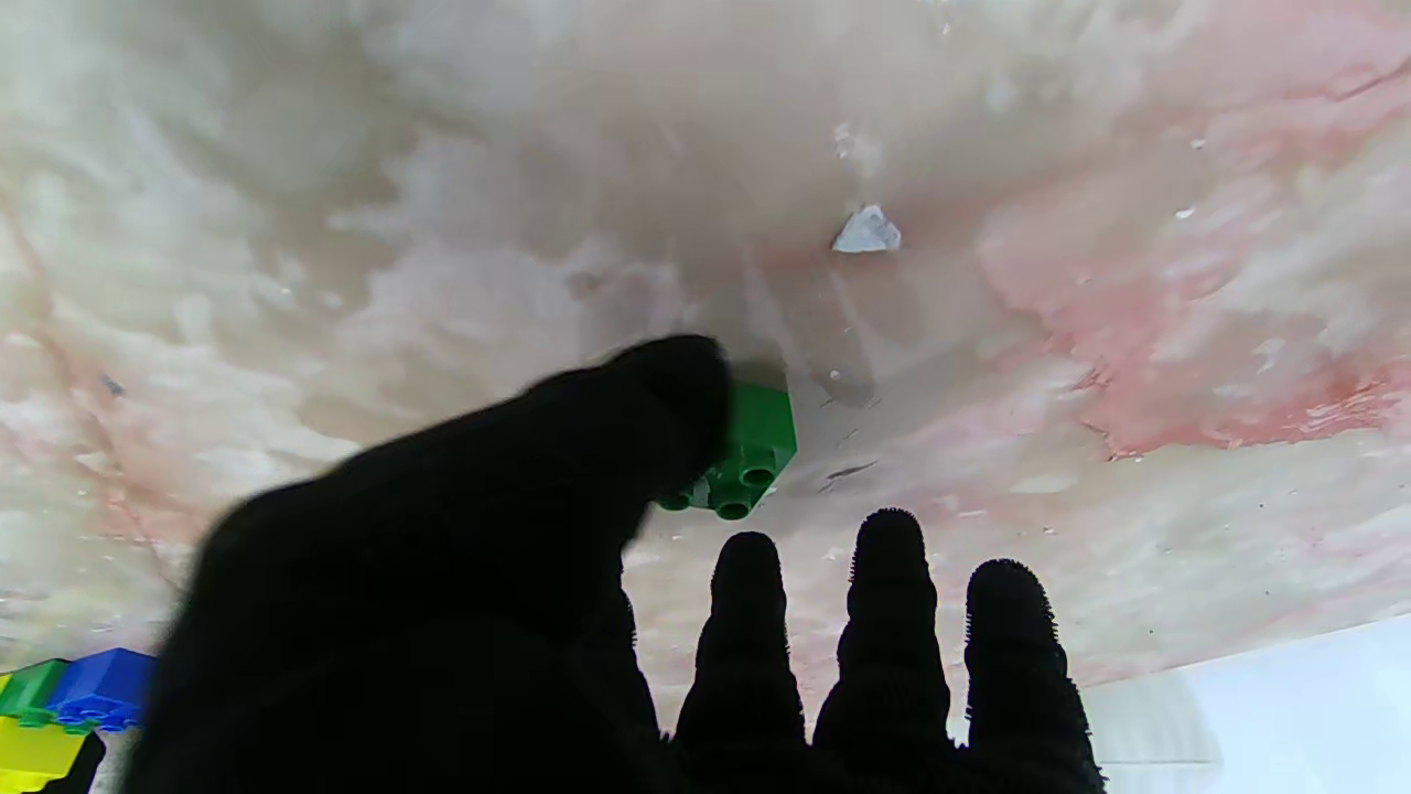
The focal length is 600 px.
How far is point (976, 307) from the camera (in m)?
0.147
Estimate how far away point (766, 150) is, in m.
0.113
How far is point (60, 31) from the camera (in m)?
0.089
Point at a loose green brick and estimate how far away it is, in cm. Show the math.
Pixel: (742, 453)
Edge pixels: (707, 508), (781, 391)
Span in pixels = sqrt((781 - 707)**2 + (508 - 391)**2) = 138 px
Real span ~ 3.7 cm
Distance = focal length * real span / span in pixels = 600 * 3.7 / 138 = 16.1 cm
